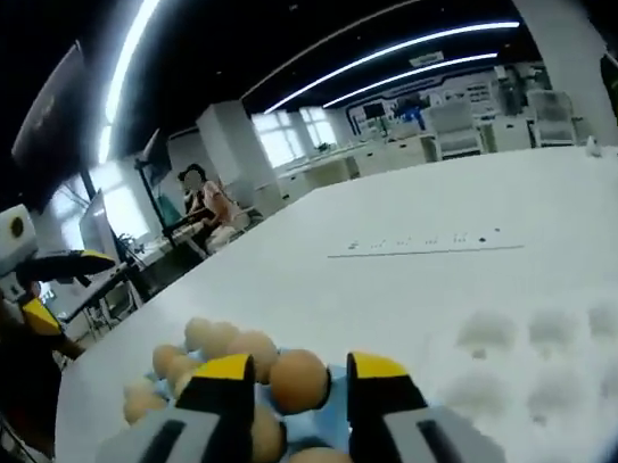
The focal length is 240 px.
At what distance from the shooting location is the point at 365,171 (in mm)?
2544

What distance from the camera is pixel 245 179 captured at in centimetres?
414.6

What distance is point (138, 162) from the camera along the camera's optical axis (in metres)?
1.451

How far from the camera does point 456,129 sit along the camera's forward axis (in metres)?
1.758

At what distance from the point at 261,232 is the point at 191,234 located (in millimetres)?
1535

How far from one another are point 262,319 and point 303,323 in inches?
2.54

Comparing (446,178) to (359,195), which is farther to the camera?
(359,195)

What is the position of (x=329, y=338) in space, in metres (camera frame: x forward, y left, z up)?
(0.212, -0.020, -0.102)

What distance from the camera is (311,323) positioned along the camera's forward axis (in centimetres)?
24.3

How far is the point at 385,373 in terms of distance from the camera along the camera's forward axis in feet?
0.264

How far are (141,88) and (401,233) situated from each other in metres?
3.601

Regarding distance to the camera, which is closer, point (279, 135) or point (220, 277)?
point (220, 277)

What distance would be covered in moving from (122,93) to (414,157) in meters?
3.635

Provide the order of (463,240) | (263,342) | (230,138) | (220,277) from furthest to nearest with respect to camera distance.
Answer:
(230,138)
(220,277)
(463,240)
(263,342)

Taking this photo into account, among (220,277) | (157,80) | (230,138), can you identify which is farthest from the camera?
(230,138)

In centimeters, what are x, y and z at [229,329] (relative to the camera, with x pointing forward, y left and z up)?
(19.4, 7.1, -8.8)

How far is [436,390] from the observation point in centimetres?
11.7

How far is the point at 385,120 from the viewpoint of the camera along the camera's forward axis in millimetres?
5037

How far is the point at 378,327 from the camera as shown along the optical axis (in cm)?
20.1

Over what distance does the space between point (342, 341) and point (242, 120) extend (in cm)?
478.1

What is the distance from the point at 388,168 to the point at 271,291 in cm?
234.5

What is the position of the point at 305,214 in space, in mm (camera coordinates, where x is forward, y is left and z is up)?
(718, 10, 51)
